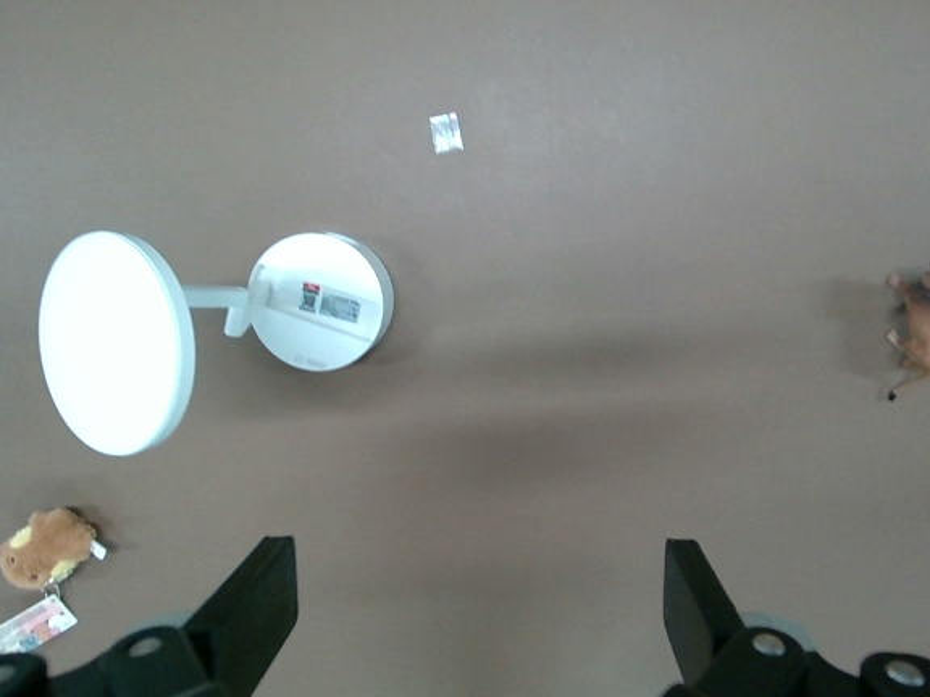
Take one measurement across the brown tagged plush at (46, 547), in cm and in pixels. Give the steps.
Physical size ≈ 6.6 cm
Opposite edges: (29, 517), (65, 579)
Size in the image = √((65 - 29)² + (579 - 517)²) = 72 px
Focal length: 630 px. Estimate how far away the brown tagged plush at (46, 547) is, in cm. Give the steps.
Depth = focal length × physical size / size in the image = 630 × 6.6 / 72 = 57.8 cm
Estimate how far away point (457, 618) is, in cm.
60.2
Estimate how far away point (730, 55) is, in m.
0.52
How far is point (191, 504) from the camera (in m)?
0.59
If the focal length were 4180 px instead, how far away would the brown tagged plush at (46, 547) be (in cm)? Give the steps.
Depth = focal length × physical size / size in the image = 4180 × 6.6 / 72 = 383.2 cm
